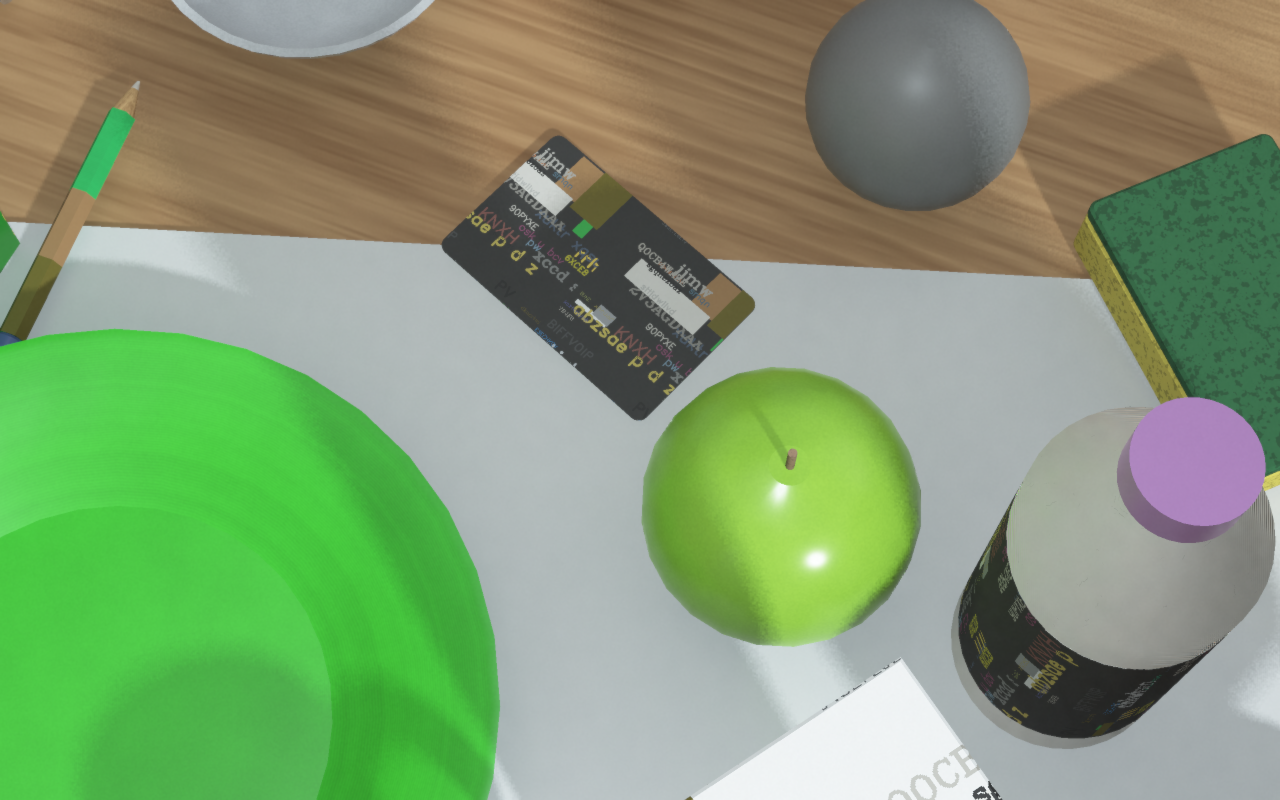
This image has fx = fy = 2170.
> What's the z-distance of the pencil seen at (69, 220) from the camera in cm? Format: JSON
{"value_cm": 66.7}
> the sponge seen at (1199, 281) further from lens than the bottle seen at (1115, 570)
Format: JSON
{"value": true}
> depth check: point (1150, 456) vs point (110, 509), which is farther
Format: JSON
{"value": "point (110, 509)"}
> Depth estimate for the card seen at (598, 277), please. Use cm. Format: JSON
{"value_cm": 67.0}
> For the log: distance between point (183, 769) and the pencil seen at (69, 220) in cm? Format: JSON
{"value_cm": 17.5}
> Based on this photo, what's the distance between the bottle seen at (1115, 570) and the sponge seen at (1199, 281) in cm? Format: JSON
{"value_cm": 16.8}
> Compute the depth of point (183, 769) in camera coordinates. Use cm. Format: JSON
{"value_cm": 61.3}
